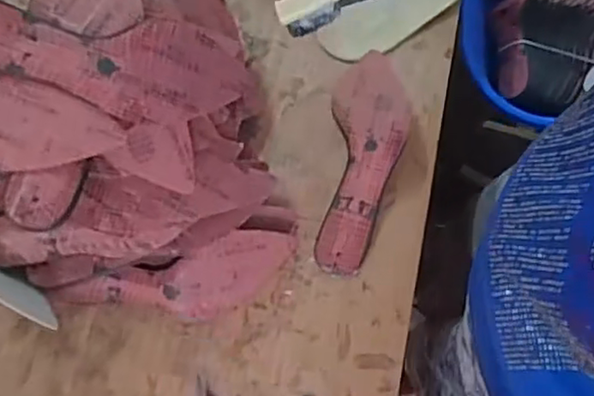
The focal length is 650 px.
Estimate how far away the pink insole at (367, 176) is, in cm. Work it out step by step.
Opposite edges: (377, 52), (351, 275)
Real span ≈ 23.6 cm
Span in pixels = √((377 − 351)² + (275 − 52)²) = 225 px
Distance from the camera = focal length × real span ÷ span in pixels = 650 × 23.6 ÷ 225 = 68.2 cm
